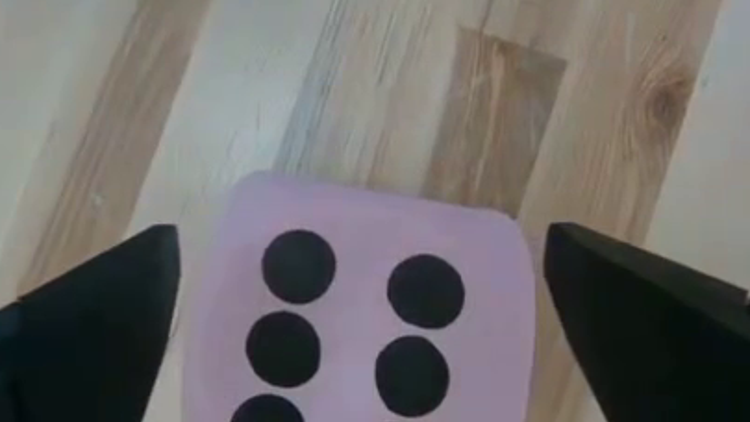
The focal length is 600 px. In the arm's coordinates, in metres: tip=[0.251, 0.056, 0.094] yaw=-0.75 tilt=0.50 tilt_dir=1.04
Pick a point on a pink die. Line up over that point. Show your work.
Pink die: at (362, 332)
Where the gripper would land: (376, 243)
Offset right in the image: about -0.004 m
Offset up in the image: about -0.020 m
Image right, in the arm's axes = (cos(yaw), sin(yaw)) = (cos(-0.75), sin(-0.75)) = (0.732, -0.682)
Image up, in the arm's axes = (-sin(yaw), cos(yaw)) = (0.682, 0.732)
Move = offset right * image right + offset up * image up = -0.004 * (0.732, -0.682) + (-0.020) * (0.682, 0.732) = (-0.017, -0.012) m
New position = tip + move = (0.251, 0.056) + (-0.017, -0.012) = (0.234, 0.044) m
Distance to move = sqrt((-0.017)^2 + (-0.012)^2) = 0.021 m
Lined up before the move (within 0.02 m)? 0.021 >= 0.02, so no
